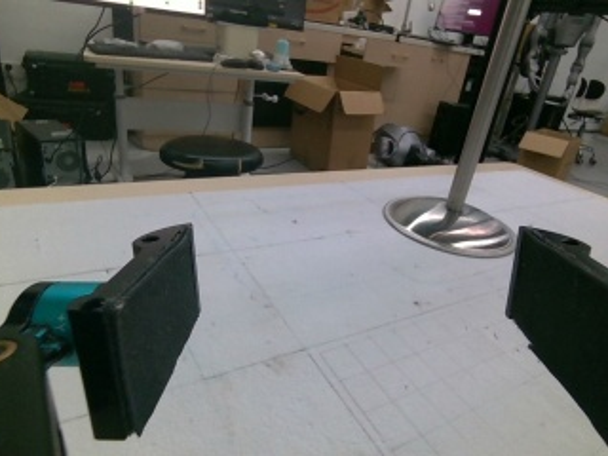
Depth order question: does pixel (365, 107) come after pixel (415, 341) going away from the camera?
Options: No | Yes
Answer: Yes
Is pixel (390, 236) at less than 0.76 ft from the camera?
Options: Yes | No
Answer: No
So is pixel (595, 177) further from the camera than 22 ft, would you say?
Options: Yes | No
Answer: No
